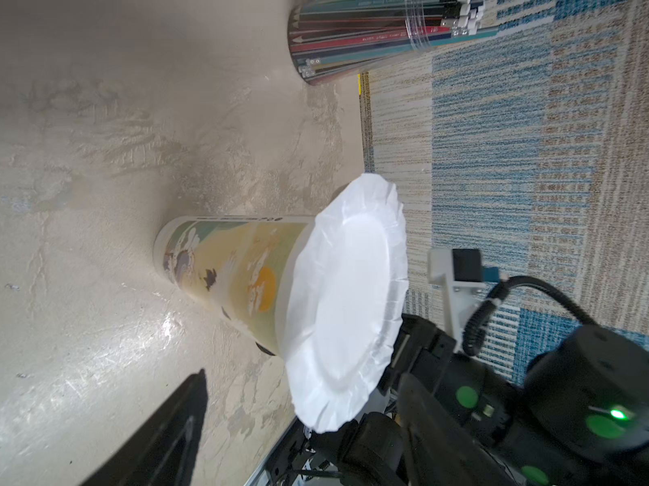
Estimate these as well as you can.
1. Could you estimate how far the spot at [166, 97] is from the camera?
20.8 centimetres.
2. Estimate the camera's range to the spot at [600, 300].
44.0 centimetres.
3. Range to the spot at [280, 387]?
36.0 centimetres.
